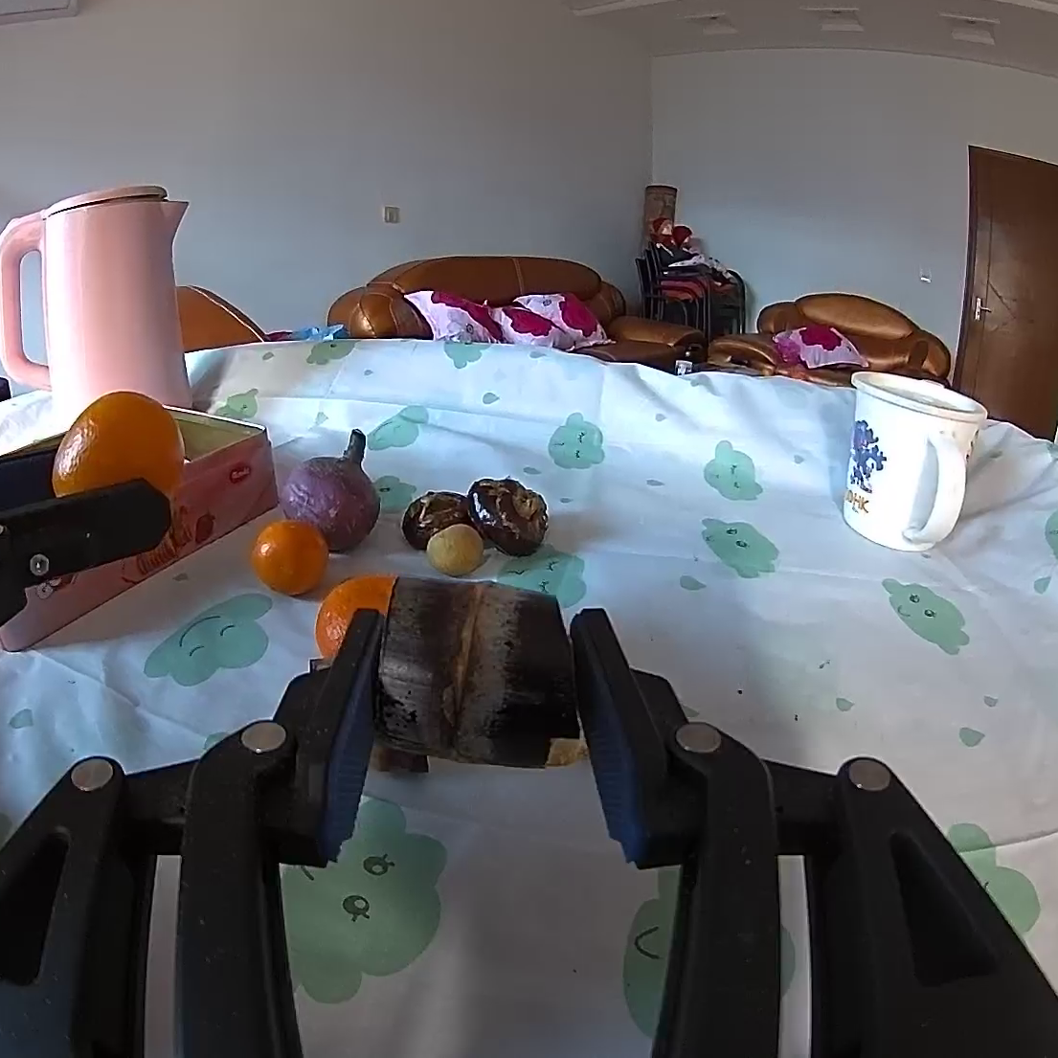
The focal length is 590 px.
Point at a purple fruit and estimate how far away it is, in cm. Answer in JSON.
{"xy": [332, 493], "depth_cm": 28.3}
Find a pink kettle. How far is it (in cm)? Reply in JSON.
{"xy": [109, 273], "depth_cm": 40.1}
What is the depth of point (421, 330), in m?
2.60
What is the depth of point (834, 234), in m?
3.34
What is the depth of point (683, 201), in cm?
414.9
